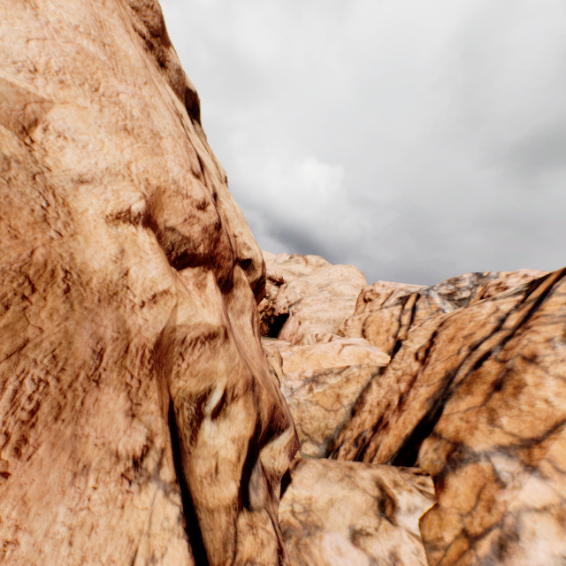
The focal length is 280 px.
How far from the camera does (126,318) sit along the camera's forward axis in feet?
9.29

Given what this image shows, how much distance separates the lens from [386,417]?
1227cm

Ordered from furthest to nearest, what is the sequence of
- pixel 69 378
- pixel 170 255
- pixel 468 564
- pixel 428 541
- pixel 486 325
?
1. pixel 486 325
2. pixel 428 541
3. pixel 468 564
4. pixel 170 255
5. pixel 69 378

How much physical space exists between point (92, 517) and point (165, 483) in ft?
2.49

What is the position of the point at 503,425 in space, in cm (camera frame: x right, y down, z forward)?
(534, 345, 684)

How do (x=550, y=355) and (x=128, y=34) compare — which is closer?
(x=128, y=34)

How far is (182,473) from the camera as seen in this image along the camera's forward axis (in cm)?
307

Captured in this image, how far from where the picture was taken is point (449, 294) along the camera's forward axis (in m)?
23.0

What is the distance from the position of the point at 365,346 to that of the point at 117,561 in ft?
79.0

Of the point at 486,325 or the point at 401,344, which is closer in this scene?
the point at 486,325

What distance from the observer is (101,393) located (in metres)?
2.35

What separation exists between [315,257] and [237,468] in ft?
202

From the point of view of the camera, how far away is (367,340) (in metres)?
25.9

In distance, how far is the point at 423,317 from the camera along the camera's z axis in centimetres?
2181

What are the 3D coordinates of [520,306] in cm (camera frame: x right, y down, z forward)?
(911, 90, 1086)

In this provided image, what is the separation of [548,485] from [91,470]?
745cm

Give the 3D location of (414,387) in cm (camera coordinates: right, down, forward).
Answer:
(562, 449, 1212)

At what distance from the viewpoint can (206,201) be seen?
520 cm

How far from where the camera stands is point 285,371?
2302 centimetres

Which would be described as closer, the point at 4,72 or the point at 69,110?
the point at 4,72

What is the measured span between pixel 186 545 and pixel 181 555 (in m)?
0.09

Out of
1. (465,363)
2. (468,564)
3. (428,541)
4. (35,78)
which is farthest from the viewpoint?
(465,363)

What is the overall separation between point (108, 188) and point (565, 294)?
39.3 feet
